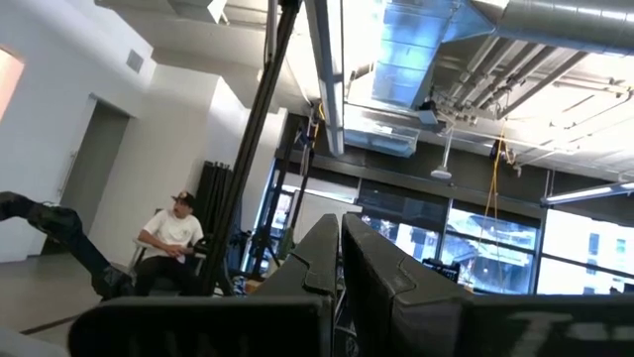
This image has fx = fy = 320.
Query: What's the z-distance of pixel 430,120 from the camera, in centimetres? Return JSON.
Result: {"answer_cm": 409.1}
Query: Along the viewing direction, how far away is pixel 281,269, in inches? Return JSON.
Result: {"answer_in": 2.7}
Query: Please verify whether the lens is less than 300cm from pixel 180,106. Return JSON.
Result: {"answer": false}
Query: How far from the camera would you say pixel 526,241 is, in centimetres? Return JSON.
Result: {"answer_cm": 473.2}
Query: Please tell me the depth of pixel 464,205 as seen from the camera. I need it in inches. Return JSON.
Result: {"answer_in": 197.0}
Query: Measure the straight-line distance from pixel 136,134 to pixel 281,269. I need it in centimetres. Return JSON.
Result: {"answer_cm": 533.7}
